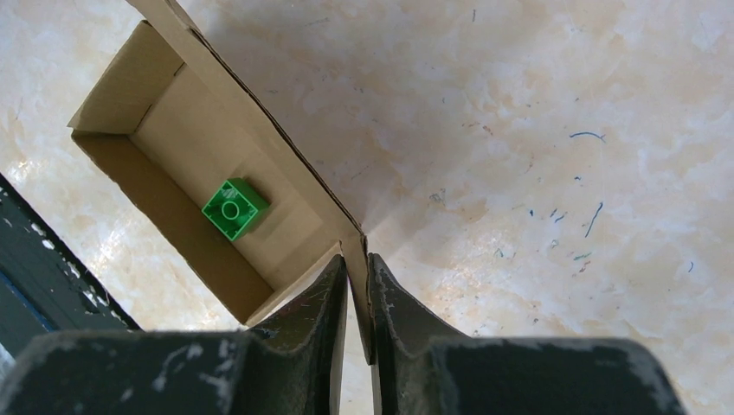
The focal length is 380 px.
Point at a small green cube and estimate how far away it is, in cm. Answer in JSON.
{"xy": [235, 207], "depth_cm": 27.6}
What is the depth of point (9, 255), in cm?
33.4
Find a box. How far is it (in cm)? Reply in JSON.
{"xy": [177, 131], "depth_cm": 28.5}
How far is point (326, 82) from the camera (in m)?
0.259
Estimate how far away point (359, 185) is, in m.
0.267
